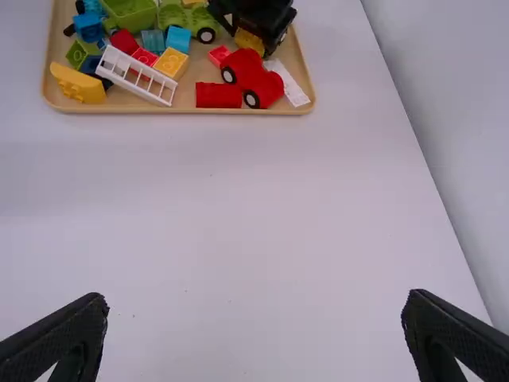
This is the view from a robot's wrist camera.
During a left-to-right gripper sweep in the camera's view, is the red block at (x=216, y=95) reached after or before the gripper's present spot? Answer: before
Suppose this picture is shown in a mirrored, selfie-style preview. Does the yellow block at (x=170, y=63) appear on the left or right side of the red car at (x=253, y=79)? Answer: right
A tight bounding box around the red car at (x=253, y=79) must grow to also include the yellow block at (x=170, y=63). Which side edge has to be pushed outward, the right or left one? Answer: left
